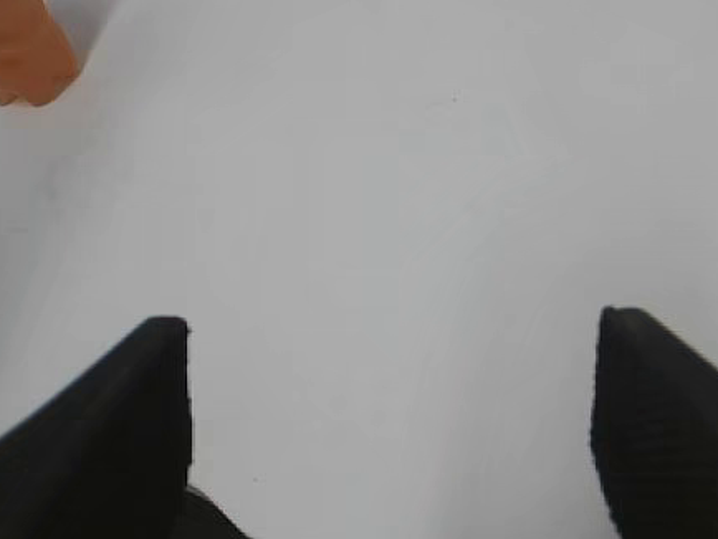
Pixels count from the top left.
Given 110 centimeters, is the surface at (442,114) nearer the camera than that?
yep
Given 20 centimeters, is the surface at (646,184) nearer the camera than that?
nope
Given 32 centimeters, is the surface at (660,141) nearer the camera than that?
nope
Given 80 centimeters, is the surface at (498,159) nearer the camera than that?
yep
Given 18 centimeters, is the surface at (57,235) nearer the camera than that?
nope
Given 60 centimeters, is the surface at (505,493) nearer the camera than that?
yep
